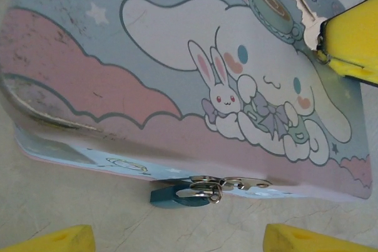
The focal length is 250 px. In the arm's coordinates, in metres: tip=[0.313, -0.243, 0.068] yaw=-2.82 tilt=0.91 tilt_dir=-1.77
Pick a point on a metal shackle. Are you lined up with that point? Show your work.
Metal shackle: at (205, 190)
Spot straight below the gripper: (129, 232)
Error right in the image ≈ 0.018 m
Error up in the image ≈ 0.018 m
Image right, in the arm's axes = (cos(yaw), sin(yaw)) = (cos(-2.82), sin(-2.82)) = (-0.949, -0.316)
Image up, in the arm's axes = (-sin(yaw), cos(yaw)) = (0.316, -0.949)
Move = error right · image right + error up · image up = 0.018 · (-0.949, -0.316) + 0.018 · (0.316, -0.949) = (-0.011, -0.023) m
Target = tip + move = (0.313, -0.243) + (-0.011, -0.023) = (0.302, -0.266) m
Length of the move = √((-0.011)² + (-0.023)²) = 0.025 m
Lined up (within 0.02 m)? 0.025 ≥ 0.02, so no
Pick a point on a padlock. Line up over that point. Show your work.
Padlock: at (171, 196)
Spot straight below the gripper: (129, 232)
Error right in the image ≈ 0.012 m
Error up in the image ≈ 0.017 m
Image right, in the arm's axes = (cos(yaw), sin(yaw)) = (cos(-2.82), sin(-2.82)) = (-0.949, -0.316)
Image up, in the arm's axes = (-sin(yaw), cos(yaw)) = (0.316, -0.949)
Move = error right · image right + error up · image up = 0.012 · (-0.949, -0.316) + 0.017 · (0.316, -0.949) = (-0.006, -0.020) m
Target = tip + move = (0.313, -0.243) + (-0.006, -0.020) = (0.307, -0.263) m
Length of the move = √((-0.006)² + (-0.020)²) = 0.021 m
Already lined up (within 0.02 m)? 0.021 ≥ 0.02, so no
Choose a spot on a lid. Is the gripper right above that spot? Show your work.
Lid: at (168, 87)
Spot straight below the gripper: (129, 232)
Error right in the image ≈ -0.021 m (measured parallel to the ground, though from here the point appears right of the landing spot)
Error up in the image ≈ 0.044 m
Image right, in the arm's axes = (cos(yaw), sin(yaw)) = (cos(-2.82), sin(-2.82)) = (-0.949, -0.316)
Image up, in the arm's axes = (-sin(yaw), cos(yaw)) = (0.316, -0.949)
Move = error right · image right + error up · image up = -0.021 · (-0.949, -0.316) + 0.044 · (0.316, -0.949) = (0.034, -0.035) m
Target = tip + move = (0.313, -0.243) + (0.034, -0.035) = (0.347, -0.278) m
Length of the move = √(0.034² + (-0.035)²) = 0.049 m
Lined up (within 0.02 m)? 0.049 ≥ 0.02, so no
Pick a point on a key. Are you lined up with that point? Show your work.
Key: at (312, 28)
Spot straight below the gripper: (129, 232)
Error right in the image ≈ 0.047 m
Error up in the image ≈ 0.089 m
Image right, in the arm's axes = (cos(yaw), sin(yaw)) = (cos(-2.82), sin(-2.82)) = (-0.949, -0.316)
Image up, in the arm's axes = (-sin(yaw), cos(yaw)) = (0.316, -0.949)
Move = error right · image right + error up · image up = 0.047 · (-0.949, -0.316) + 0.089 · (0.316, -0.949) = (-0.016, -0.099) m
Target = tip + move = (0.313, -0.243) + (-0.016, -0.099) = (0.297, -0.342) m
Length of the move = √((-0.016)² + (-0.099)²) = 0.100 m
Lined up (within 0.02 m)? 0.100 ≥ 0.02, so no
